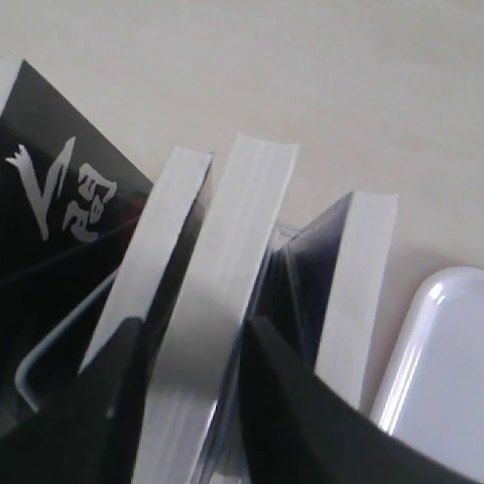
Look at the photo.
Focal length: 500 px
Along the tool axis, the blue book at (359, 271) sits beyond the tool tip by 0.012 m.
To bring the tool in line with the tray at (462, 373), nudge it right.
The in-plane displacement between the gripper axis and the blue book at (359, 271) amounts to 0.042 m to the right and 0.016 m up.
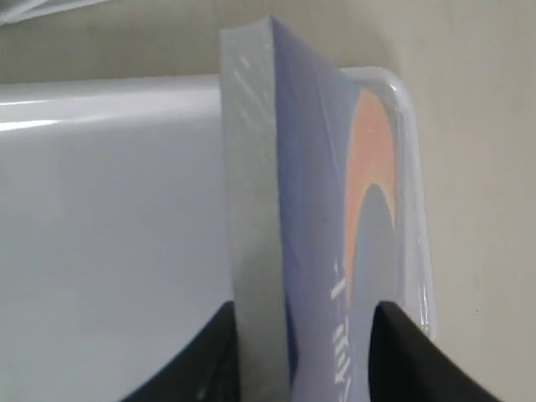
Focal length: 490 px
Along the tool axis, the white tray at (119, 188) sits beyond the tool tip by 0.099 m.
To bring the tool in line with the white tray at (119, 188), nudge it left.
